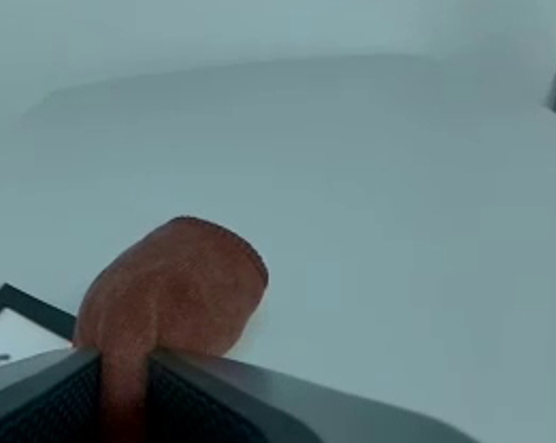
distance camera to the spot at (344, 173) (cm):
33.4
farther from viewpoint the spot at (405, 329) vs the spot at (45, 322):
spot at (405, 329)
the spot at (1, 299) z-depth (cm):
16.1
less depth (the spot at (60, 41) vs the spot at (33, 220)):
spot at (33, 220)
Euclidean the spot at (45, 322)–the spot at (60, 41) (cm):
77.0
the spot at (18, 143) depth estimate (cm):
36.3
